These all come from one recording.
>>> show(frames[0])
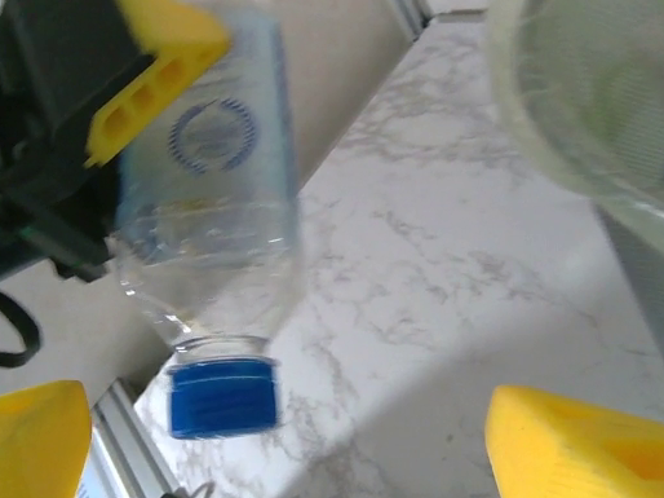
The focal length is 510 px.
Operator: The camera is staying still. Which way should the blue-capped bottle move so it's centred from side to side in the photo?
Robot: right
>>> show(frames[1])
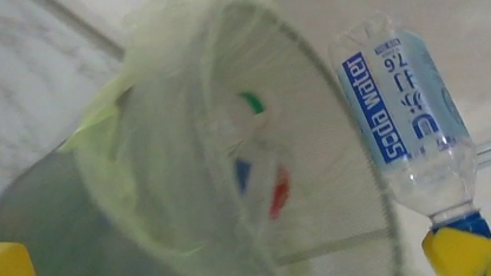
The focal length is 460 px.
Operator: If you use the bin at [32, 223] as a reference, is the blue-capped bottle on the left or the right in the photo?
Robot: right
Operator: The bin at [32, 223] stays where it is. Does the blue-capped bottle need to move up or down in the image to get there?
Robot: down
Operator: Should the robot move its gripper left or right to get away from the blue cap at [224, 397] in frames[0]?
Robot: right
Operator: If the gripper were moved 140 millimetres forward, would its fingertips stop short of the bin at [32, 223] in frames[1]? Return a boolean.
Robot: True
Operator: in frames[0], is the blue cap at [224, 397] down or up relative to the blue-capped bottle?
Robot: down
